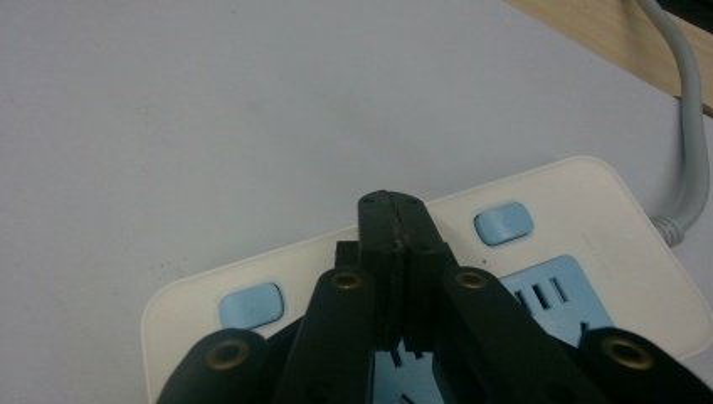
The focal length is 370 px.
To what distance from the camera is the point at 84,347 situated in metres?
0.13

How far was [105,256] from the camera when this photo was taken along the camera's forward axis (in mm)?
142

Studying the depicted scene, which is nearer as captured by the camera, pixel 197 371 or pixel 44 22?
pixel 197 371

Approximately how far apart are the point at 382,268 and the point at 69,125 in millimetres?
169

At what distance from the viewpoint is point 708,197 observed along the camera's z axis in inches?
6.18

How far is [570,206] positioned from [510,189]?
0.068 feet

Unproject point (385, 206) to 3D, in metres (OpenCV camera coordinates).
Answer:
(0.008, 0.001, 0.096)

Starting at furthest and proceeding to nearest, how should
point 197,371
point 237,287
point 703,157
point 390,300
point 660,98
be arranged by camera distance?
point 660,98 → point 703,157 → point 237,287 → point 390,300 → point 197,371

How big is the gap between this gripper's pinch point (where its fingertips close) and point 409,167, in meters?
0.06

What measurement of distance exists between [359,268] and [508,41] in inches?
6.84

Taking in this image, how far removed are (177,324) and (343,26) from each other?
6.44 inches

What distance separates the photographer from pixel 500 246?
0.12 metres

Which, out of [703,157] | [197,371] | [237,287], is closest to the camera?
[197,371]

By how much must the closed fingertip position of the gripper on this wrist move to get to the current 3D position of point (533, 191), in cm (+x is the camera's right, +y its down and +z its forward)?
(5.2, -1.0, 1.2)

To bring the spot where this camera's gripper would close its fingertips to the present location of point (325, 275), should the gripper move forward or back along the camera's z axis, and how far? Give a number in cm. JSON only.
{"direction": "back", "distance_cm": 3.9}

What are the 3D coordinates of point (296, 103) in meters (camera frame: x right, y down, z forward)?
(-0.028, -0.046, 0.173)

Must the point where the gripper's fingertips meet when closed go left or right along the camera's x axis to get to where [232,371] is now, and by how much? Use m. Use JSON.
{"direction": "left", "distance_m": 0.027}

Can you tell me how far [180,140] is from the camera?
164 mm

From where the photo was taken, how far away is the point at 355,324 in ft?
0.20

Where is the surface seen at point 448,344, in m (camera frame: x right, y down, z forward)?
(0.017, 0.027, 0.068)

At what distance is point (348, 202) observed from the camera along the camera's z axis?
153 millimetres

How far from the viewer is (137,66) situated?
0.592 feet

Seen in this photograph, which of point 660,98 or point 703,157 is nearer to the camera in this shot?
point 703,157

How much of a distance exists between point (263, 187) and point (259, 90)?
0.173 feet

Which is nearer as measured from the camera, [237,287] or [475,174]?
[237,287]

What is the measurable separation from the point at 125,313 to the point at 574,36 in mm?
273

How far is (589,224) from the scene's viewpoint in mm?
120
